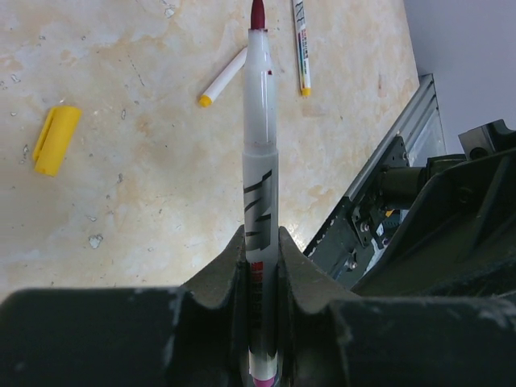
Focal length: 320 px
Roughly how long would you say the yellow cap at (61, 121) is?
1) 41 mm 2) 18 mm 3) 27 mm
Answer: 1
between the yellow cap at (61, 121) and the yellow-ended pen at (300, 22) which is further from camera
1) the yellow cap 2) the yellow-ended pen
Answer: 2
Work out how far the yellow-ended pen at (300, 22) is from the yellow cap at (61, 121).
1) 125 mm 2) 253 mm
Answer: 2
